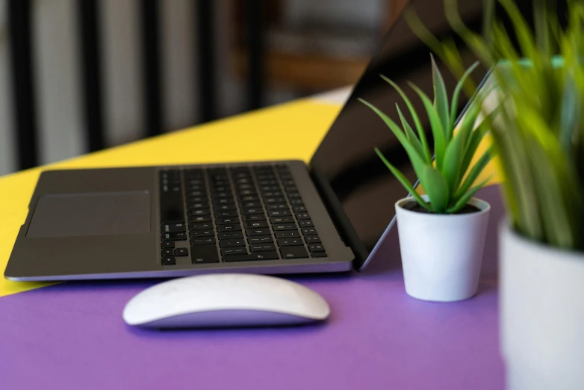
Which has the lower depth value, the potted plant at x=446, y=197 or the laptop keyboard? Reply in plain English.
In this photo, of the potted plant at x=446, y=197 and the laptop keyboard, the one closer to the camera is the potted plant.
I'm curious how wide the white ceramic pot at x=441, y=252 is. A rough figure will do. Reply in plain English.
A grasp on the white ceramic pot at x=441, y=252 requires a jaw opening of about 50 millimeters.
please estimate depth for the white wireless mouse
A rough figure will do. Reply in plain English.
From where the picture was taken, the white wireless mouse is about 611 millimeters away.
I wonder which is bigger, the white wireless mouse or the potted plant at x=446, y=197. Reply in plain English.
Setting the white wireless mouse against the potted plant at x=446, y=197, the bigger one is the potted plant.
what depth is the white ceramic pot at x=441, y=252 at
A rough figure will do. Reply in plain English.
Seen from the camera, the white ceramic pot at x=441, y=252 lies at a depth of 645 millimeters.
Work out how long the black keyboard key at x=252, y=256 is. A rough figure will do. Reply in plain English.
In real life, the black keyboard key at x=252, y=256 is about 33 millimeters long.
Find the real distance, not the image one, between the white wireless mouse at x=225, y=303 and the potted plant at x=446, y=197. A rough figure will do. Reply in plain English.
In the real scene, the white wireless mouse at x=225, y=303 and the potted plant at x=446, y=197 are separated by 142 millimeters, point to point.
